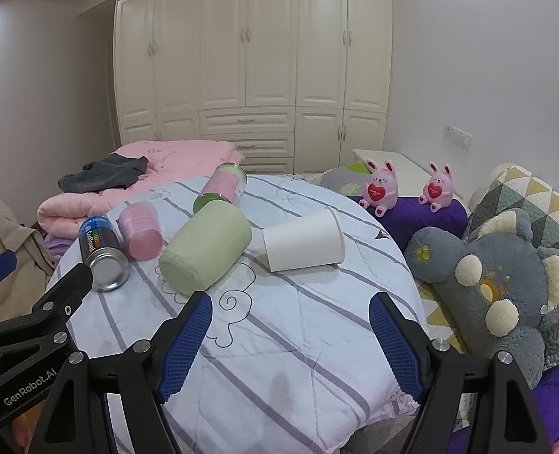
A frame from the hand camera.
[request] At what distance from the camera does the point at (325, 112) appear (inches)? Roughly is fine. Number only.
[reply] 74
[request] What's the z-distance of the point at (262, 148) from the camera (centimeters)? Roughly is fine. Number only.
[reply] 202
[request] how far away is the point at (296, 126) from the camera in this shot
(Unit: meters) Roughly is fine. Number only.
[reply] 1.94
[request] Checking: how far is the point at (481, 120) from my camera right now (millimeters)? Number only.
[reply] 821
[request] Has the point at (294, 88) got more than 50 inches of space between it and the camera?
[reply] yep
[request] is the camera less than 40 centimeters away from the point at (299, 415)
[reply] yep
